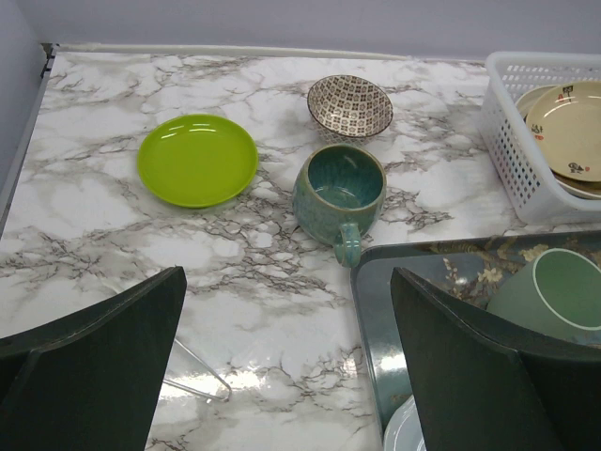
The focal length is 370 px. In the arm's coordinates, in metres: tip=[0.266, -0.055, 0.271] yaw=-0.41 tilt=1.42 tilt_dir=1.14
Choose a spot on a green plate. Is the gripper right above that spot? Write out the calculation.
Green plate: at (199, 159)
Where the gripper would land: (267, 379)
Error right in the image ≈ -0.103 m
Error up in the image ≈ 0.269 m
Image right, in the arm's axes = (cos(yaw), sin(yaw)) = (cos(-0.41), sin(-0.41)) = (0.917, -0.399)
Image up, in the arm's axes = (-sin(yaw), cos(yaw)) = (0.399, 0.917)
Move = error right · image right + error up · image up = -0.103 · (0.917, -0.399) + 0.269 · (0.399, 0.917) = (0.013, 0.288) m
Goal = tip + move = (0.266, -0.055) + (0.013, 0.288) = (0.279, 0.233) m
Distance to move = √(0.013² + 0.288²) = 0.288 m
Lined up (within 0.02 m)? 0.288 ≥ 0.02, so no
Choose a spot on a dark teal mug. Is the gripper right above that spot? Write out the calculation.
Dark teal mug: at (339, 194)
Where the gripper would land: (267, 379)
Error right in the image ≈ 0.080 m
Error up in the image ≈ 0.221 m
Image right, in the arm's axes = (cos(yaw), sin(yaw)) = (cos(-0.41), sin(-0.41)) = (0.917, -0.399)
Image up, in the arm's axes = (-sin(yaw), cos(yaw)) = (0.399, 0.917)
Move = error right · image right + error up · image up = 0.080 · (0.917, -0.399) + 0.221 · (0.399, 0.917) = (0.162, 0.171) m
Goal = tip + move = (0.266, -0.055) + (0.162, 0.171) = (0.428, 0.116) m
Distance to move = √(0.162² + 0.171²) = 0.236 m
Lined up (within 0.02 m)? 0.236 ≥ 0.02, so no
